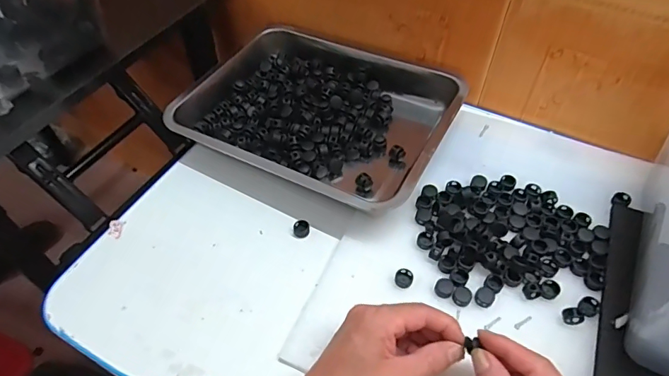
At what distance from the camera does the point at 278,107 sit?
0.573 metres

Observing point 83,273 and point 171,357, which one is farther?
point 83,273

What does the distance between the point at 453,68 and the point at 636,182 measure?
0.825ft

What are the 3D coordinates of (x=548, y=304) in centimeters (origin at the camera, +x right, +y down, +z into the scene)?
(20.0, 10.9, 42.4)

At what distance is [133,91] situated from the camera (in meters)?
0.667

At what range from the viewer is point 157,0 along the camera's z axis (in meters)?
0.648

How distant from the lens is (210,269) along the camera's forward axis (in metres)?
0.468

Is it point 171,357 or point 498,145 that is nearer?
point 171,357

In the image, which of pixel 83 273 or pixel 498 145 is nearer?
pixel 83 273

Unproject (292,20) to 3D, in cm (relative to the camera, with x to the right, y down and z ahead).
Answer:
(-6.2, -24.8, 67.1)

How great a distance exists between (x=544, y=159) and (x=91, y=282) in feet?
1.696

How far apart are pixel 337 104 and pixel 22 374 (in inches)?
38.69

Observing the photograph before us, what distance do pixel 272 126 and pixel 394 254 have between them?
222 millimetres

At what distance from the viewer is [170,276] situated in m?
0.462

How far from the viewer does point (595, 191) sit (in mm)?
502

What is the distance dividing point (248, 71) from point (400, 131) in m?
0.227

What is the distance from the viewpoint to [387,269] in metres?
0.450

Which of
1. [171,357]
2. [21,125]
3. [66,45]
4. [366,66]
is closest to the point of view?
[171,357]

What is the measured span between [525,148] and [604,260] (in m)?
0.161

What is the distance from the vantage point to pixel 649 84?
0.489 m

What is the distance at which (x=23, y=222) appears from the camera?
1220mm

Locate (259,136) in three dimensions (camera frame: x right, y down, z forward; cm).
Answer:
(-9.2, -6.3, 55.5)

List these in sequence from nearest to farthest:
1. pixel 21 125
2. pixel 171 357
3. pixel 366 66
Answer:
1. pixel 171 357
2. pixel 21 125
3. pixel 366 66
